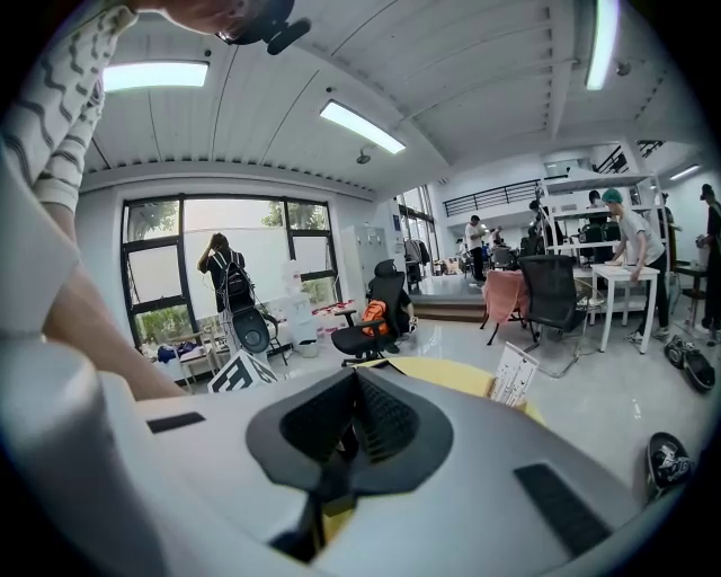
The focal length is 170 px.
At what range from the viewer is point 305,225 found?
10.070 ft

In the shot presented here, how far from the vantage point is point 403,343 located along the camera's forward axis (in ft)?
6.994

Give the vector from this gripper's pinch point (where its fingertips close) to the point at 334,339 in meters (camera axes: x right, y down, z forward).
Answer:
(-0.244, 0.456, 1.405)

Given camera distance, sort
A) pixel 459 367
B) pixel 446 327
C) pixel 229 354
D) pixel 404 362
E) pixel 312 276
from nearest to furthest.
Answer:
pixel 459 367
pixel 404 362
pixel 229 354
pixel 446 327
pixel 312 276

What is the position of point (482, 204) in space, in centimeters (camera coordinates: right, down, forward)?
(416.5, -274.8, 478.4)

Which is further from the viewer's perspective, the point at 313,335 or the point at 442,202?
the point at 442,202

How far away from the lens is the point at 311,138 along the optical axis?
1.790m

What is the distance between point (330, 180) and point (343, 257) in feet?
5.030

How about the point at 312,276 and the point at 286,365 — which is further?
the point at 312,276

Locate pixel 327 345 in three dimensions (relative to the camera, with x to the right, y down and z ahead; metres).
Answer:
(-0.511, 0.915, 2.444)

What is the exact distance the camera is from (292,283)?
2270 mm

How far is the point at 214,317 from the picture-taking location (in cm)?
200.4

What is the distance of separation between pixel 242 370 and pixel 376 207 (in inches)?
173.23

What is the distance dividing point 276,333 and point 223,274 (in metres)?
1.179

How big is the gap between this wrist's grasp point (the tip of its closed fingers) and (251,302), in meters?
1.762

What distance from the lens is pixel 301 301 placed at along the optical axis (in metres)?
2.281

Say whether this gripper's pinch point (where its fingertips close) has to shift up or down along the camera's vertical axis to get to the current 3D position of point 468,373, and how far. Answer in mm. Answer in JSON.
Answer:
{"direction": "down", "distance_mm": 196}

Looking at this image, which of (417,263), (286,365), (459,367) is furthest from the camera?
(417,263)

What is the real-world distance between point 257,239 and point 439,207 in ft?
19.201

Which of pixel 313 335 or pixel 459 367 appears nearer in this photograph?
pixel 459 367

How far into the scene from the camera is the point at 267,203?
2.595 meters

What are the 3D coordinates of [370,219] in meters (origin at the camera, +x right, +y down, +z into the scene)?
(0.207, -1.538, 3.836)

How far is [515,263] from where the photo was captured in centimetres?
284.8

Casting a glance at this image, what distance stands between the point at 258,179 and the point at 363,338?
276.2cm

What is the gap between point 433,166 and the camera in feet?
9.073

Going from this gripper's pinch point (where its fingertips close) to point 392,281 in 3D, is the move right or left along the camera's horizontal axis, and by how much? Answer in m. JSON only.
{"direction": "right", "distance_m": 0.302}

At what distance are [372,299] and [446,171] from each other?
288.6 cm
